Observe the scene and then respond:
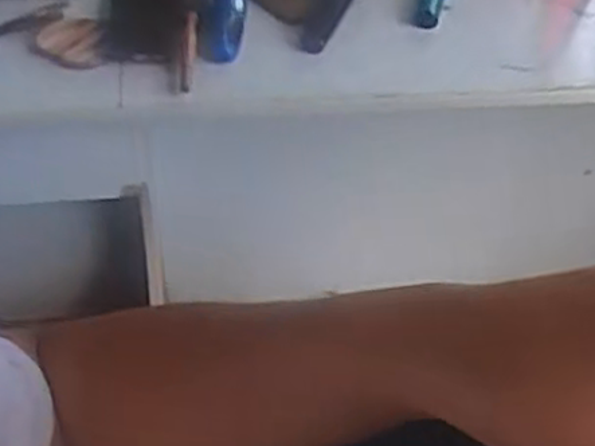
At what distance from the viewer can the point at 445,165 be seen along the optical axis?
3.720ft

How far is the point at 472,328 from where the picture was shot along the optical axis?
247 millimetres

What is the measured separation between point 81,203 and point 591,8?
0.672m

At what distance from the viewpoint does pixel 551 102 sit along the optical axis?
1.073 metres

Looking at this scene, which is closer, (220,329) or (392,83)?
(220,329)

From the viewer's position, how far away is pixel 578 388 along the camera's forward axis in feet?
0.718

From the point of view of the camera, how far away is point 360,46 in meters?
1.090

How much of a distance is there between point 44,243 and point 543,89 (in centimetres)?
62.3

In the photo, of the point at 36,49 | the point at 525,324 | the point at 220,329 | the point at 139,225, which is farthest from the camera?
the point at 139,225

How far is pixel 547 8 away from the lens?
3.864ft

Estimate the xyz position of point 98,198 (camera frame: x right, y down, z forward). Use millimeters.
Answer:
(-237, -29, 1129)

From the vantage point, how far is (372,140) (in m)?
1.107

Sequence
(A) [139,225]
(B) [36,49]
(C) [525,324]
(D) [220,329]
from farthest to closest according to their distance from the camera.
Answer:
(A) [139,225] > (B) [36,49] > (D) [220,329] > (C) [525,324]

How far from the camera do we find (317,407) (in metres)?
0.296

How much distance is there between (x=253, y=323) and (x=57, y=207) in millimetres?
845

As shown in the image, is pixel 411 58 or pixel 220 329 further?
pixel 411 58

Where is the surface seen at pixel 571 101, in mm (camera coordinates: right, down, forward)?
(318, -141, 1074)

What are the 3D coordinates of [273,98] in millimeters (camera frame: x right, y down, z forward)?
(-27, -140, 1067)

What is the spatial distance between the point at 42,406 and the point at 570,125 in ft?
2.862

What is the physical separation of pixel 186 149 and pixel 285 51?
161 millimetres

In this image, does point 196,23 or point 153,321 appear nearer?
point 153,321

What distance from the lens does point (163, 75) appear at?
1.020 m

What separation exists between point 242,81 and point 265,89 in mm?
27
